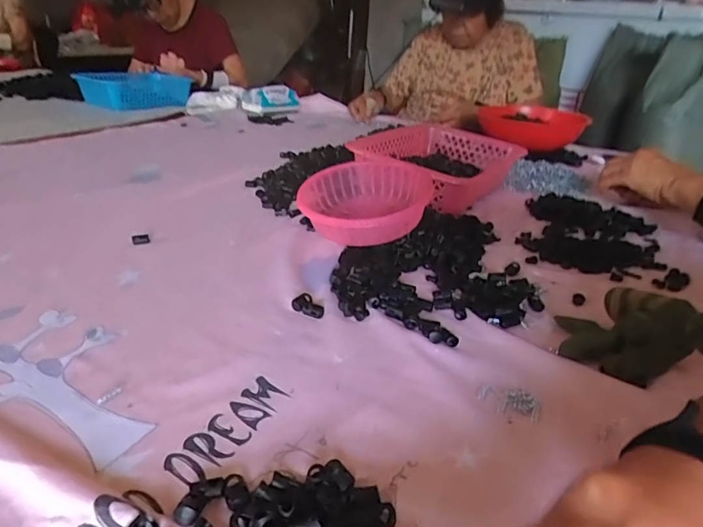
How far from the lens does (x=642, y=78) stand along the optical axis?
5.926 ft

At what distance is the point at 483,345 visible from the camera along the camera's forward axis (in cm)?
45.1

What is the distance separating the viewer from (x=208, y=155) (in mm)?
977

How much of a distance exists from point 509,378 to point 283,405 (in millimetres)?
185

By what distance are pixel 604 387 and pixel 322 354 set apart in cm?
23.1

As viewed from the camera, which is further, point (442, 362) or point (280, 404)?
point (442, 362)

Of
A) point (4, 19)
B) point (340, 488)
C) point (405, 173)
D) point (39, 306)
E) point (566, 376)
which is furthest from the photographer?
point (4, 19)

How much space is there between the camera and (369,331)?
46.1cm

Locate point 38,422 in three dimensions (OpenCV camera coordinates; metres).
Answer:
(-0.215, 0.109, 0.341)

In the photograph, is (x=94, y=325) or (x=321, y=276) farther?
(x=321, y=276)

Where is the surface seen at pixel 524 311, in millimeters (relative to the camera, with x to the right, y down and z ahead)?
(175, 49, 503)

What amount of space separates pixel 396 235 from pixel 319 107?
890 mm

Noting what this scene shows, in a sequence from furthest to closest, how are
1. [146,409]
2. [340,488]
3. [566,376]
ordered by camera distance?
[566,376] > [146,409] > [340,488]

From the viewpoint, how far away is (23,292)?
0.49 meters

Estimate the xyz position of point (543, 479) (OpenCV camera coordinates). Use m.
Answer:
(0.126, 0.141, 0.324)

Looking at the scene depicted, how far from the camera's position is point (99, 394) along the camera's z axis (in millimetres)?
367

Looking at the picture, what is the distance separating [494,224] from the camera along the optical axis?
27.55 inches

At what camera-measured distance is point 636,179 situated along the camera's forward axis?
2.404ft

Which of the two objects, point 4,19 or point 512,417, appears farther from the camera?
point 4,19

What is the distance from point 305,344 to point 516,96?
1.20m

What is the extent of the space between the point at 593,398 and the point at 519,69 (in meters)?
1.12

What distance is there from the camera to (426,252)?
23.14 inches

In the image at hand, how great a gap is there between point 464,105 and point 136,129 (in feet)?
2.53
